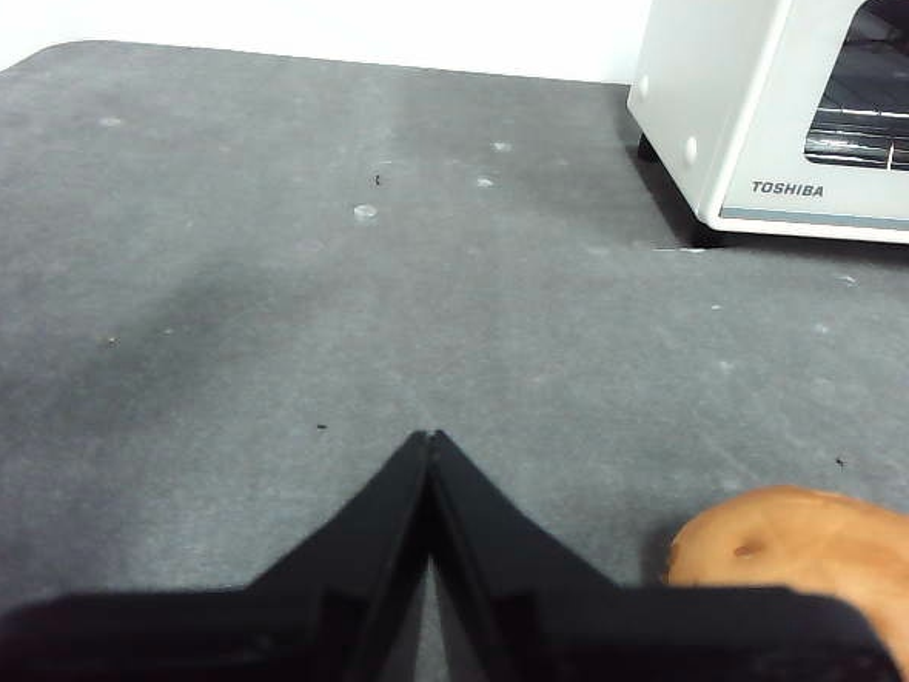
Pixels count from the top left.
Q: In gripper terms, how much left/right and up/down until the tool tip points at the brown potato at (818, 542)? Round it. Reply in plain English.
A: The alignment correction needed for the brown potato at (818, 542) in the gripper's own frame is 11 centimetres to the right and 6 centimetres down.
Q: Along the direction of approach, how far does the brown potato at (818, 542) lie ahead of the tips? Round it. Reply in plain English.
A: Counting only the direction the gripper points, the brown potato at (818, 542) is ahead of the jaw tips by 6 centimetres.
